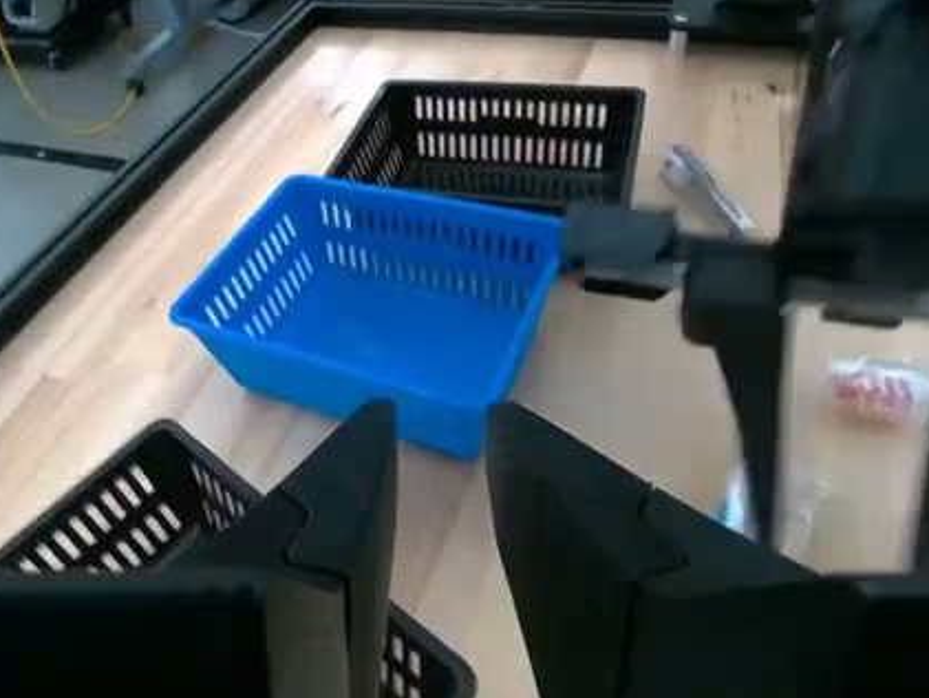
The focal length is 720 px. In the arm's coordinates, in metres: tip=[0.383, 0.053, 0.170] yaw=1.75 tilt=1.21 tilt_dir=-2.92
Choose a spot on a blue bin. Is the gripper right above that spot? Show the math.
Blue bin: at (374, 308)
Going straight down, the gripper lands: below the image
Offset right in the image ≈ -0.033 m
Offset up in the image ≈ 0.216 m
Image right, in the arm's axes = (cos(yaw), sin(yaw)) = (cos(1.75), sin(1.75)) = (-0.178, 0.984)
Image up, in the arm's axes = (-sin(yaw), cos(yaw)) = (-0.984, -0.178)
Move = offset right × image right + offset up × image up = -0.033 × (-0.178, 0.984) + 0.216 × (-0.984, -0.178) = (-0.207, -0.071) m
New position = tip + move = (0.383, 0.053) + (-0.207, -0.071) = (0.176, -0.018) m
Distance to move = √((-0.207)² + (-0.071)²) = 0.219 m
Lined up (within 0.02 m)? 0.219 ≥ 0.02, so no
